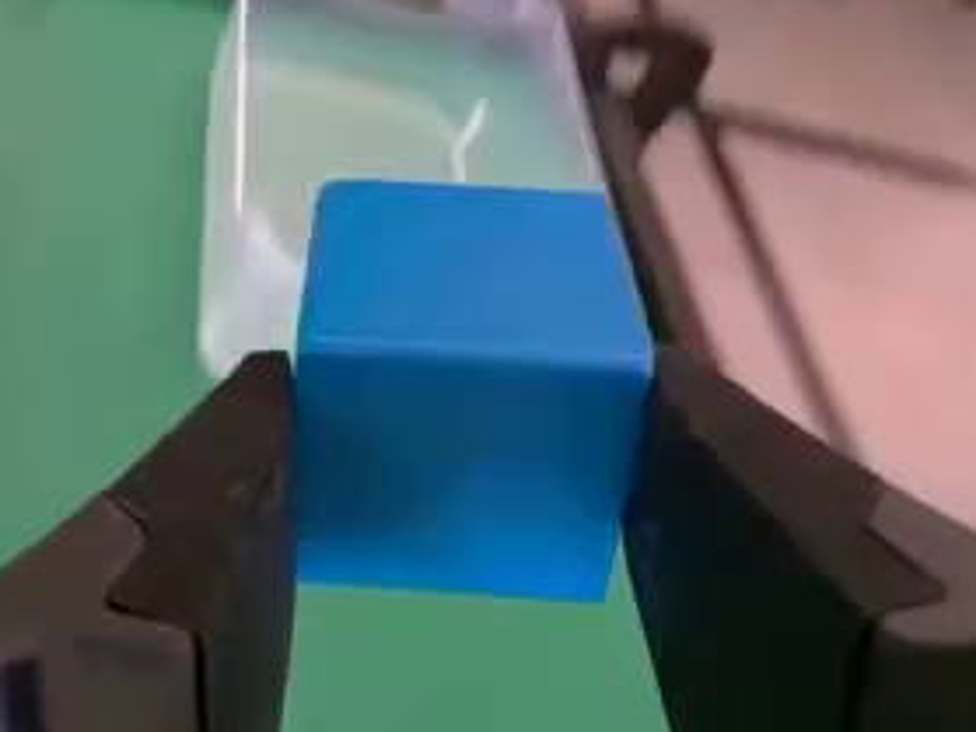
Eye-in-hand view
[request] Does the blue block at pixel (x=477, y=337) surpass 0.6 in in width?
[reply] yes
